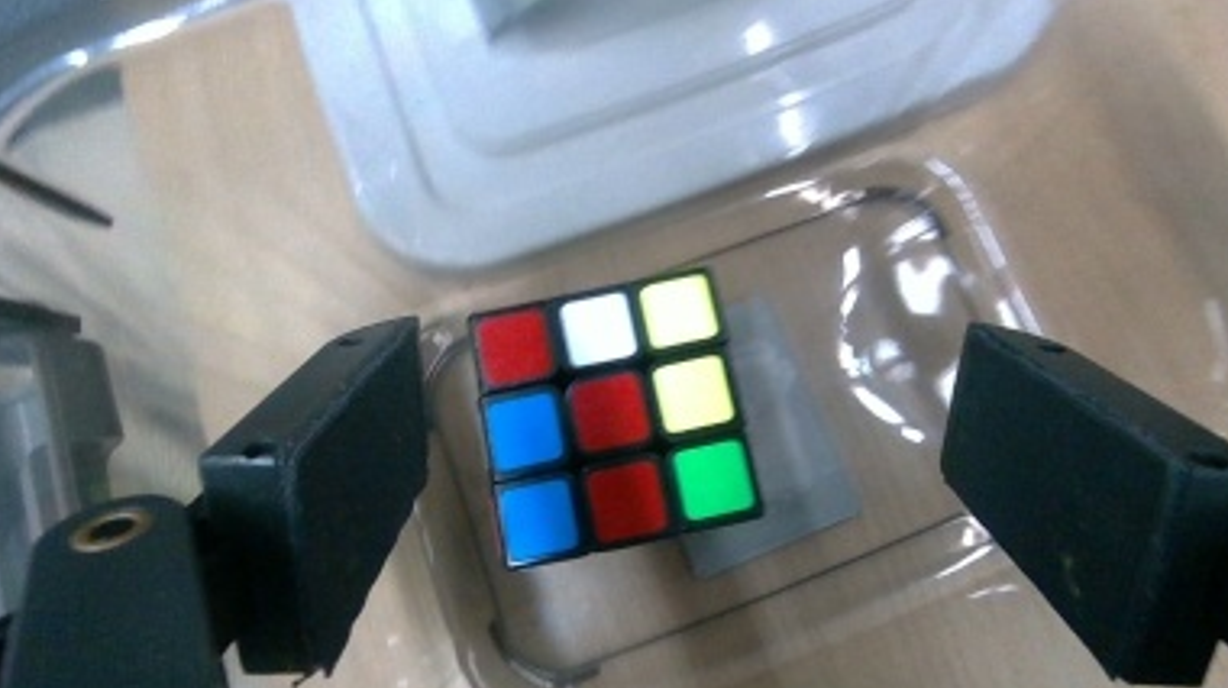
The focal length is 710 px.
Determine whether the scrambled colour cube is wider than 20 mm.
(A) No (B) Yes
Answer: (B)
